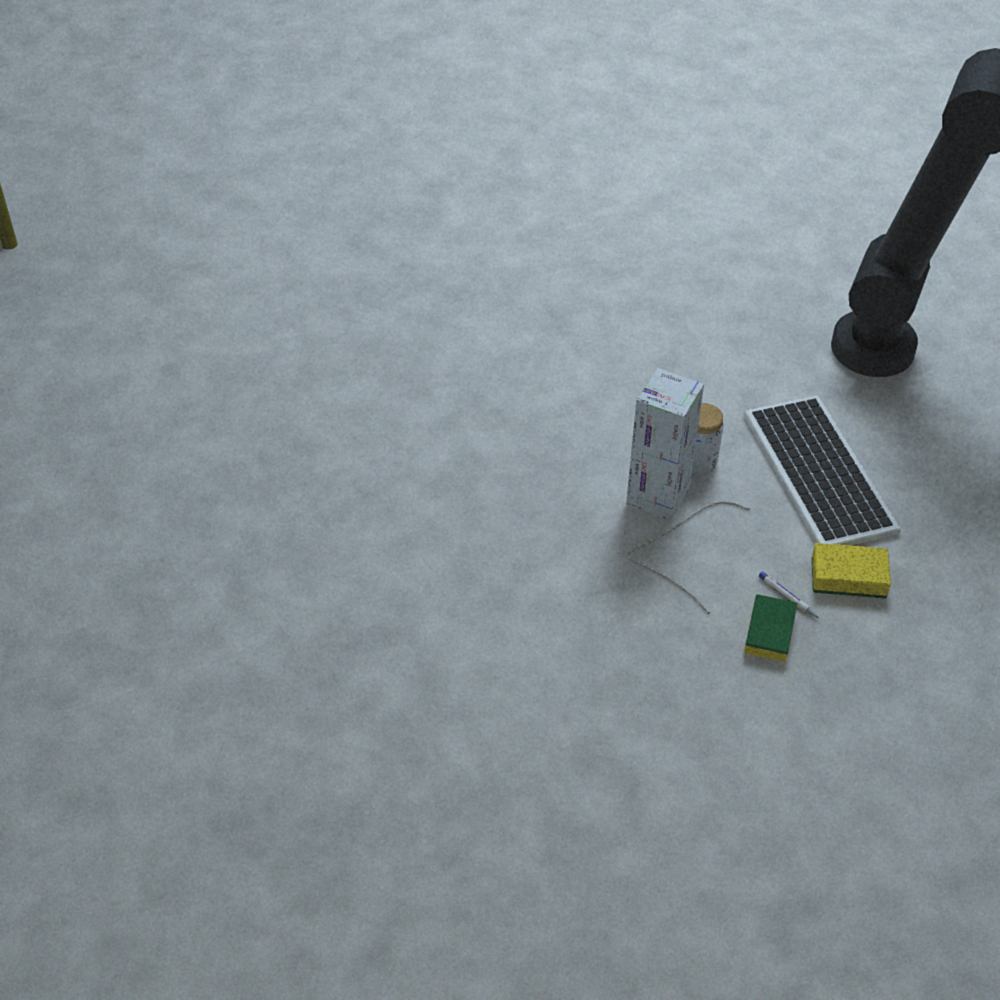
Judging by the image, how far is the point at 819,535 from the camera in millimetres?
2334

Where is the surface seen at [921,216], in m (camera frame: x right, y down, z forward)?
(0.639, -0.430, 2.360)

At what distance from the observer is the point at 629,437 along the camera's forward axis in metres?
2.488

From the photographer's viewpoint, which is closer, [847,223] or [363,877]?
[363,877]

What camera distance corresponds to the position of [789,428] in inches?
97.61

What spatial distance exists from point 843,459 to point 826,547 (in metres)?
0.203

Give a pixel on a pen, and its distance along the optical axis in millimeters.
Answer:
(786,593), 2265 millimeters

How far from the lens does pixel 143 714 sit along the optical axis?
2.131 metres

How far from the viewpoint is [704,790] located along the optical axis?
6.743 ft

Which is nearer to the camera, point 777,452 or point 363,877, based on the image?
point 363,877

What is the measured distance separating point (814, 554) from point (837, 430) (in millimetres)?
279

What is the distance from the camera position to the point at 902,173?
9.704 ft

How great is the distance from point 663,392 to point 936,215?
1.698 ft

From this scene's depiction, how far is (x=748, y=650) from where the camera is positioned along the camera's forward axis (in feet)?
7.203

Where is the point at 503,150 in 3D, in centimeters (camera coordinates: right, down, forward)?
(0.7, -67.3, 300.0)

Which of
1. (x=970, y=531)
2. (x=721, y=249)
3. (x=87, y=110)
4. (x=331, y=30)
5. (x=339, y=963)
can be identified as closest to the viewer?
(x=339, y=963)

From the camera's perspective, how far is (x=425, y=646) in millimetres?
2210

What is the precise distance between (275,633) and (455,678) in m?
0.270
